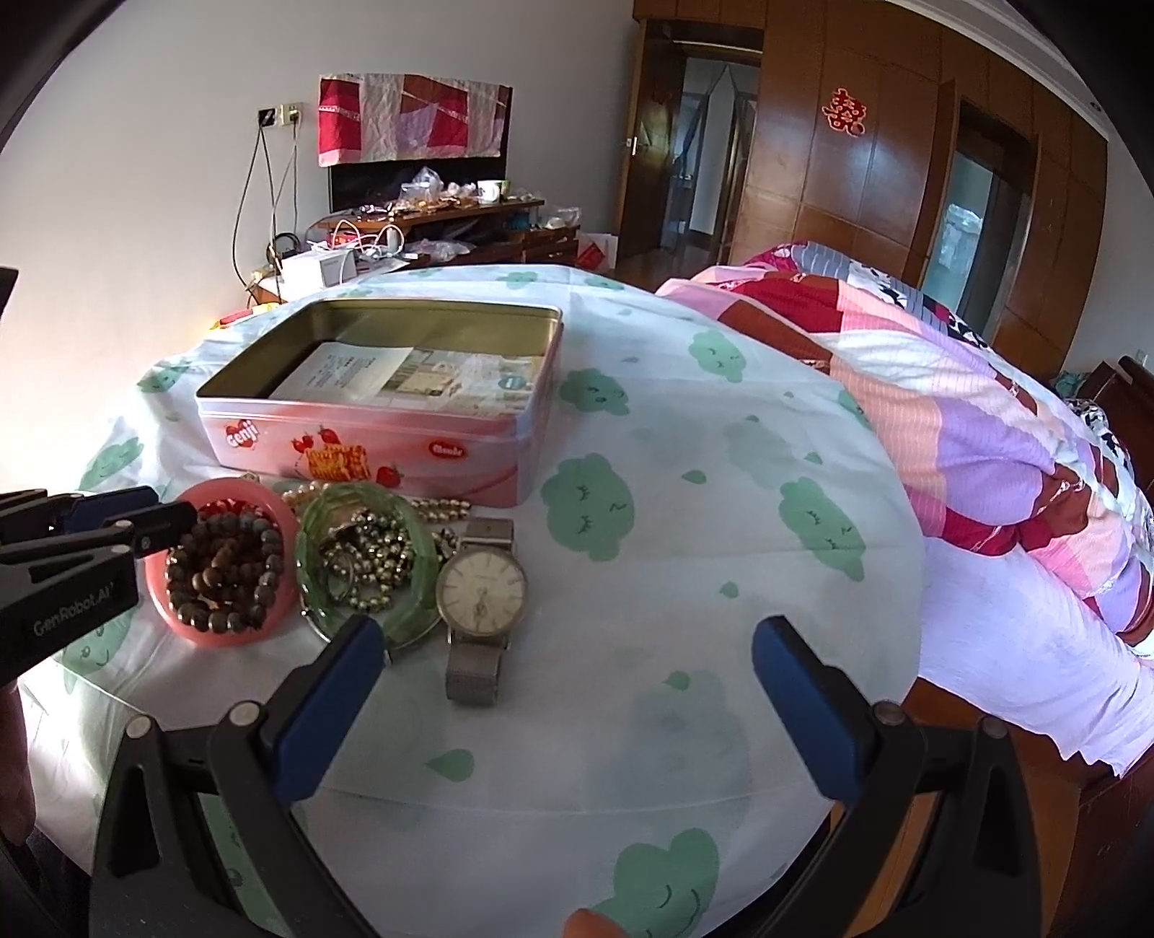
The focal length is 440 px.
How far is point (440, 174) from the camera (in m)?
1.39
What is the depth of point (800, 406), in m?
0.28
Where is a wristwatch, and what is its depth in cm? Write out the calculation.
Location: (482, 584)
Edges: (439, 611), (523, 611)
Apparent span = 523 - 439 = 84 px
Real span ≈ 2.8 cm
Distance from the camera = focal length * real span / apparent span = 440 * 2.8 / 84 = 14.7 cm
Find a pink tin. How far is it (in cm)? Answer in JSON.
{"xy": [454, 425], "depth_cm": 17.4}
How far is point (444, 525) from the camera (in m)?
0.19
